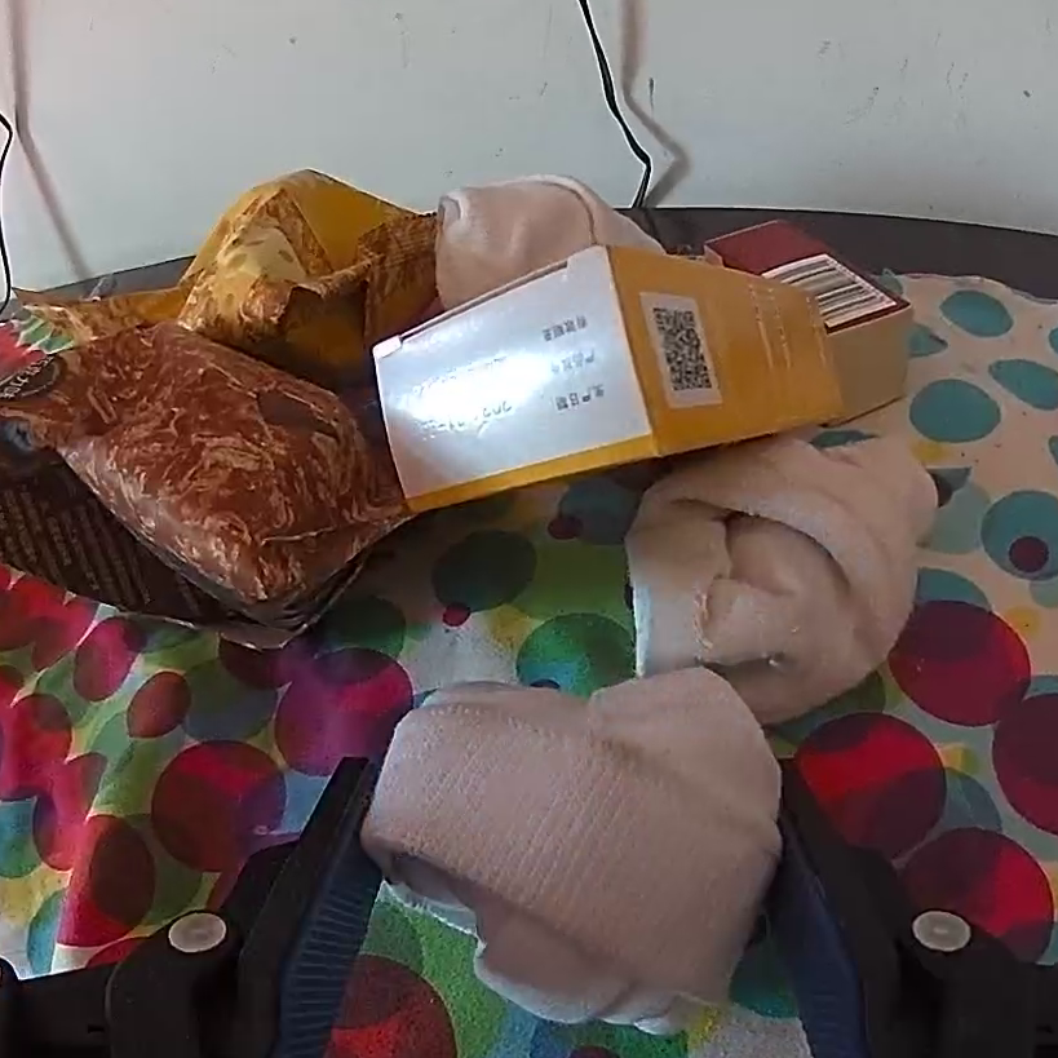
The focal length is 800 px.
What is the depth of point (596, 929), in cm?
8.5
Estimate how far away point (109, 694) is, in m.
0.172
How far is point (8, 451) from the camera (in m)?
0.129
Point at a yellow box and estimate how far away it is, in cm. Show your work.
Pixel: (607, 359)
Edge pixels: (578, 254), (624, 461)
Apparent size = √((624 − 578)² + (461 − 254)²) = 212 px
Actual size ≈ 2.9 cm
Distance from the camera = focal length × actual size ÷ apparent size = 800 × 2.9 ÷ 212 = 10.9 cm
